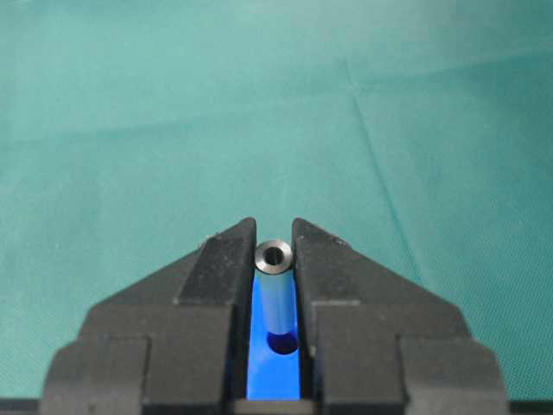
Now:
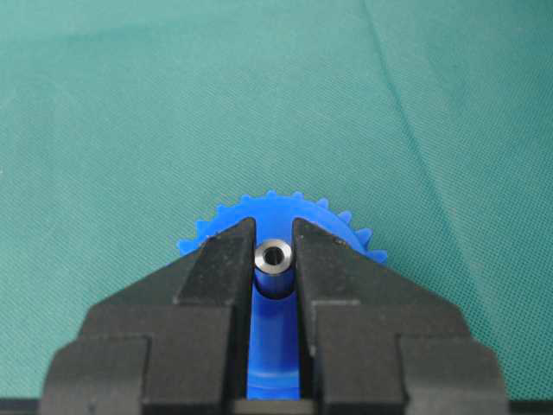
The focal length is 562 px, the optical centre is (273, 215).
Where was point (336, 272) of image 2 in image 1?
on the gripper
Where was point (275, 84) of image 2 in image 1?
[283, 172]
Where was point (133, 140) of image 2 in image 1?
[166, 219]
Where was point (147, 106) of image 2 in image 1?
[177, 191]
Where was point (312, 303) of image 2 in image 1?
on the gripper
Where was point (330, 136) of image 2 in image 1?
[328, 216]
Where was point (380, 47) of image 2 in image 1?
[370, 142]
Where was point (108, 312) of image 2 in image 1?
on the gripper
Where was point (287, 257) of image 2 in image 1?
moved
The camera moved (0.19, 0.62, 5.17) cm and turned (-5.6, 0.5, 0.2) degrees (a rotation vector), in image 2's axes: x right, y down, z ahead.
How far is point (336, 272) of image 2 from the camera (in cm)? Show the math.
In image 1: it moves with the camera, so can't triangulate
Depth by eye ~ 11.1 cm
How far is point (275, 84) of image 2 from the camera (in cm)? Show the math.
In image 1: (283, 172)
Lens distortion: small
With the camera's turn undone = (283, 172) rotated by (5.6, -0.5, -0.2) degrees = (278, 116)
Shift in y = 116 - 84 = 32 px
Pixels from centre = 116 - 215 = -99 px
Depth = (focal length * move down - pixels from centre * move ahead) / shift = (562 * 0.62 - (-99) * 5.17) / 32 = (348.44 - (-511.83)) / 32 = 860.27 / 32 = 26.9 cm
